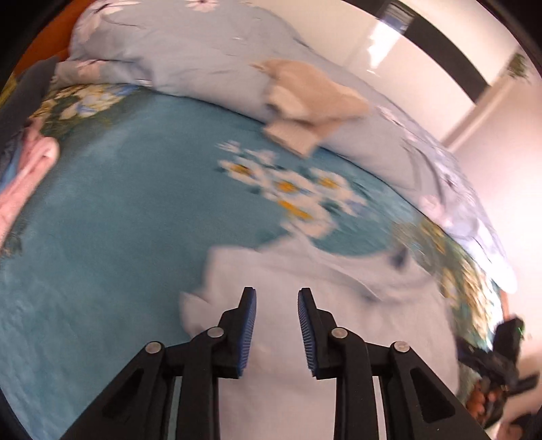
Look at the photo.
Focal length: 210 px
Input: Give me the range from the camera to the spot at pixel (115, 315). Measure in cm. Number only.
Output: 13.1
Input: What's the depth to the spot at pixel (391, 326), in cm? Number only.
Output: 20.3
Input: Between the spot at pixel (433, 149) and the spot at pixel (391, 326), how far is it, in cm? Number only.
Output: 93.7
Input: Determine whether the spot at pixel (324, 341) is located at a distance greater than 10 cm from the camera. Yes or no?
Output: No.
